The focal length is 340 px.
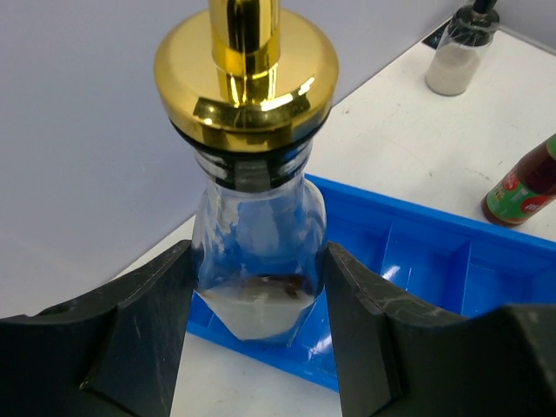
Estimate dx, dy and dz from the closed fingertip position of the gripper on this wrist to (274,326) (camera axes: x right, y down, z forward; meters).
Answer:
(0.007, 0.041, 0.023)

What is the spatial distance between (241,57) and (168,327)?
0.087 metres

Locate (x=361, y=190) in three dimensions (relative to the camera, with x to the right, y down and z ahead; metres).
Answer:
(0.097, -0.023, 0.367)

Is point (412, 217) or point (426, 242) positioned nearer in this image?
point (412, 217)

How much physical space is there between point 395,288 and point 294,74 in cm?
6.2

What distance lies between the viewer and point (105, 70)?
0.264m

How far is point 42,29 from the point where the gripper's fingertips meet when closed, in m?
0.208

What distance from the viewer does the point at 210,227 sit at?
110mm

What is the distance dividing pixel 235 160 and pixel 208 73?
0.057ft

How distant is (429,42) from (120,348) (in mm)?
679

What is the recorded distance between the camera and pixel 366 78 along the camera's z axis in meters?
0.553

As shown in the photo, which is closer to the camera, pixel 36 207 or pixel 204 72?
pixel 204 72

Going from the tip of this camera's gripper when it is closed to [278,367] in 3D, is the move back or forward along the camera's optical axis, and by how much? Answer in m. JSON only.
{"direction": "forward", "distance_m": 0.148}

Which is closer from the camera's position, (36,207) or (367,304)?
(367,304)

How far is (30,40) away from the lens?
8.60 inches

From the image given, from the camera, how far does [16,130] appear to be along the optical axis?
24.7 centimetres

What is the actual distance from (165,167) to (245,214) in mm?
307

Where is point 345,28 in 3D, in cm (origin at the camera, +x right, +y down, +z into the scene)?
(9.5, -23.6, 43.6)

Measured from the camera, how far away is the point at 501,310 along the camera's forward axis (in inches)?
1.48

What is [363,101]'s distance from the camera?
53.8 centimetres

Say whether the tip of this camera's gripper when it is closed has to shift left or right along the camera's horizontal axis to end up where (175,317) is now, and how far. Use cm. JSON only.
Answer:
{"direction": "left", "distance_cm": 2.8}

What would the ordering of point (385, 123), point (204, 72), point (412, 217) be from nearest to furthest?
point (204, 72) < point (412, 217) < point (385, 123)

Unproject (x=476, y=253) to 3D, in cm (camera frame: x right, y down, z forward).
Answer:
(22.9, 4.6, 37.7)

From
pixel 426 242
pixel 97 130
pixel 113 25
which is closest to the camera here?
pixel 113 25

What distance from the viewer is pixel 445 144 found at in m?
0.487

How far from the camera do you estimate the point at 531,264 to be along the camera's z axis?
1.167 ft

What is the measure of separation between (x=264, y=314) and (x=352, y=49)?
1.454 feet
